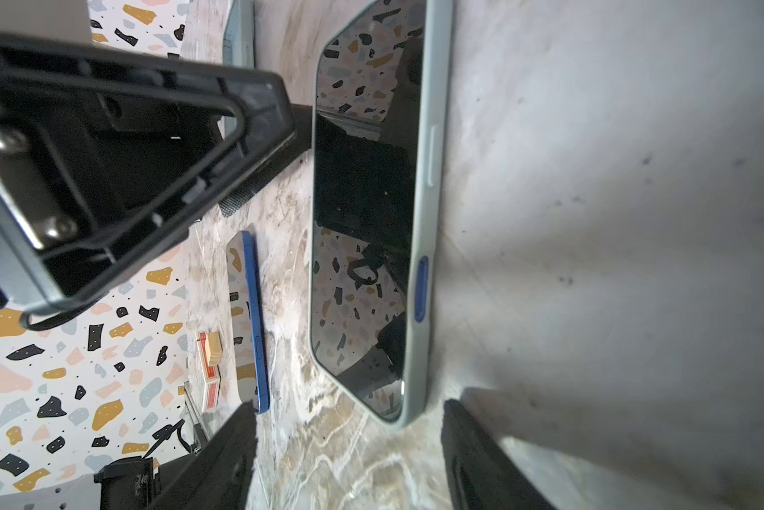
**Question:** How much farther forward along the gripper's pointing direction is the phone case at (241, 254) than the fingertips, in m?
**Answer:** 0.165

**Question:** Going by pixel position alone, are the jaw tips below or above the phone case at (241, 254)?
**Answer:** below

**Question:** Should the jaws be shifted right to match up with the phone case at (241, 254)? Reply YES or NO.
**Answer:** NO

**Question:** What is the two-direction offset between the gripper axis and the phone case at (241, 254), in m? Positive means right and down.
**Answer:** -0.099, 0.027

